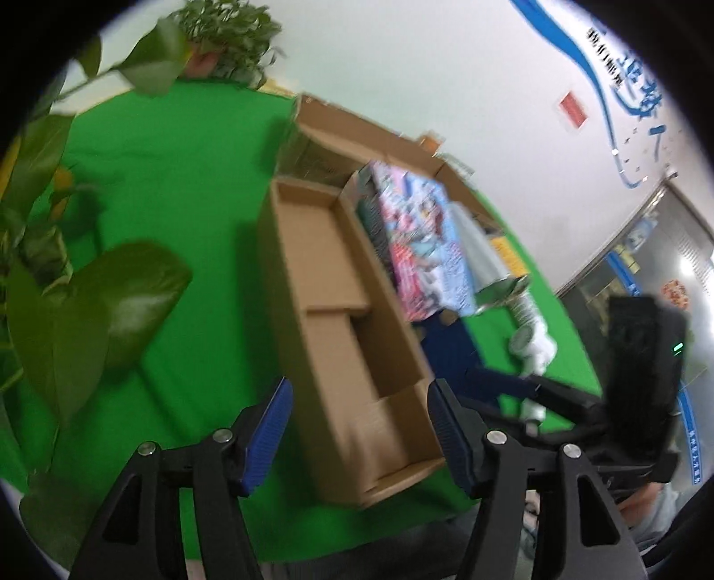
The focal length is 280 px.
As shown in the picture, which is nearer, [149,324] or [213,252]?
[149,324]

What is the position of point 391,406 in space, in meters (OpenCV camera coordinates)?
(0.023, 0.066, 0.174)

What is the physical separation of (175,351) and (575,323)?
2.813m

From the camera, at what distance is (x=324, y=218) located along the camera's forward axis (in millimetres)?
253

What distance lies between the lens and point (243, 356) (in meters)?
0.183

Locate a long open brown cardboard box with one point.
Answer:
[344,321]

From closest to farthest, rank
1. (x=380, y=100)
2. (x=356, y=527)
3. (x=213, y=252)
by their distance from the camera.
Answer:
(x=356, y=527)
(x=213, y=252)
(x=380, y=100)

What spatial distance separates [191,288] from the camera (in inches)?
7.53

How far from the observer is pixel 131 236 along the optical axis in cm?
18.8

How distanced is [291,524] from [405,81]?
4.009 ft

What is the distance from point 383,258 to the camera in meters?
0.248

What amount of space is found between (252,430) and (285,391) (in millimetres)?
31

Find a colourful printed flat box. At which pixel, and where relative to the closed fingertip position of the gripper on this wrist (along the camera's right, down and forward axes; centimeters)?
(424,241), offset (6.8, -10.2, 13.6)

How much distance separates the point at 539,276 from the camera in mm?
717

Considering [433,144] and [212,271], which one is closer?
[212,271]

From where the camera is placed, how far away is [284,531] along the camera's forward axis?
119 millimetres

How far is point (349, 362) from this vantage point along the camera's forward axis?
0.601 ft

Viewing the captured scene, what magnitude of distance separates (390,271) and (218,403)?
0.574ft

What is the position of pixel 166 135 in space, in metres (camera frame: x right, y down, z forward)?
(-0.311, -0.281, 0.297)
